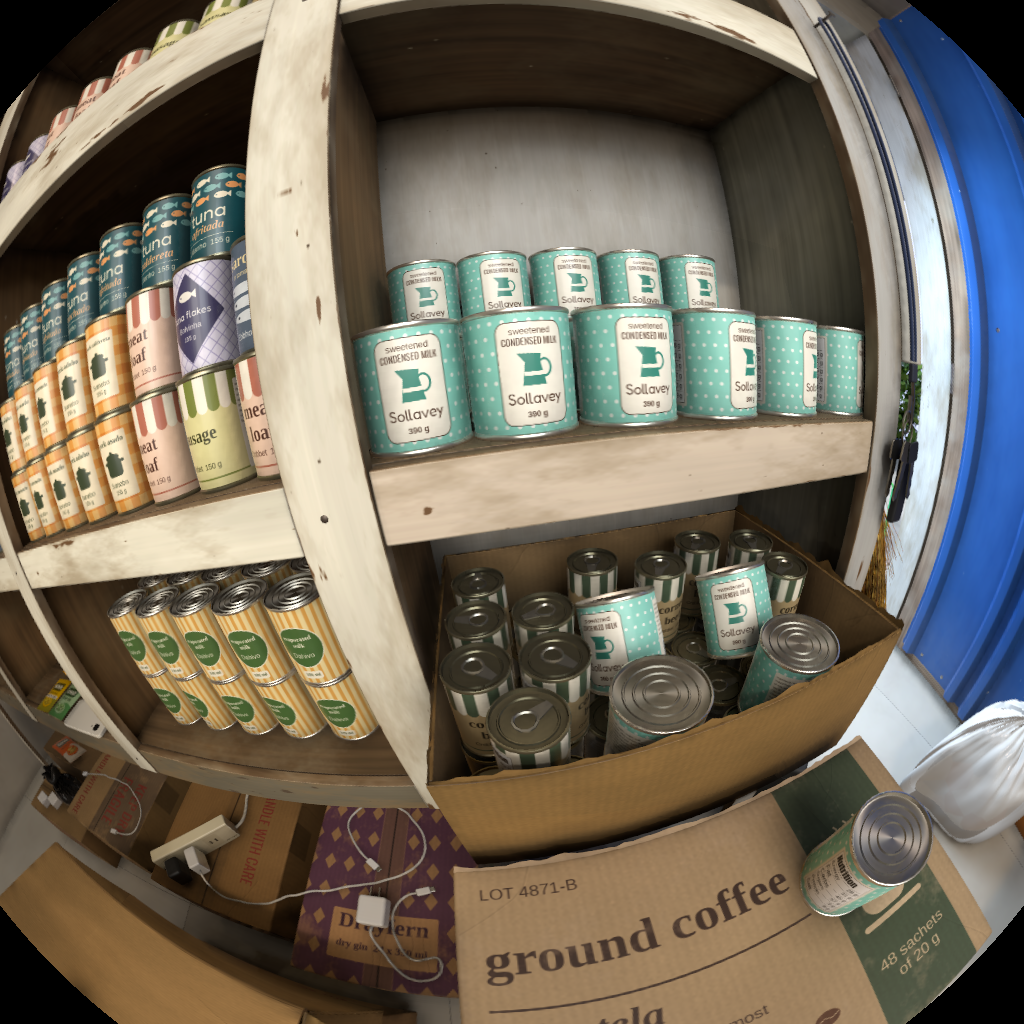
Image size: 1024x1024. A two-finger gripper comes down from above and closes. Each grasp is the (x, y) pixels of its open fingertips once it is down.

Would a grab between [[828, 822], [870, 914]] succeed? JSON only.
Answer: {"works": true}

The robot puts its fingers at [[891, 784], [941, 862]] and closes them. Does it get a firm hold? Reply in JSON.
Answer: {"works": false, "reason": "slips"}

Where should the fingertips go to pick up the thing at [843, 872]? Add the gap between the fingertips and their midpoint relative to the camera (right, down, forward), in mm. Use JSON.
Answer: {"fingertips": [[845, 810], [892, 900]], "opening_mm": 90, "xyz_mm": [243, 233, 103]}

